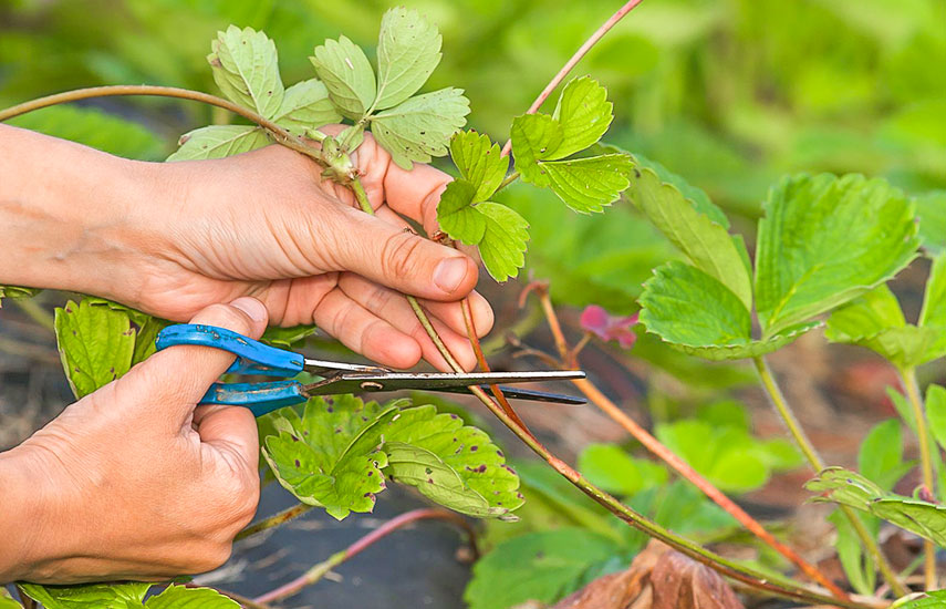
The green stem at (819, 466) is roughly 0.4 cm across.
The true width of the serrated leaf at (828, 245) is 5.5 cm.
From the lens, the scissor blade at (432, 381) is about 51.4 cm away.
By real-world size, the winner out of the green stem at (819, 466) and the leaf stem at (671, 455) is the leaf stem.
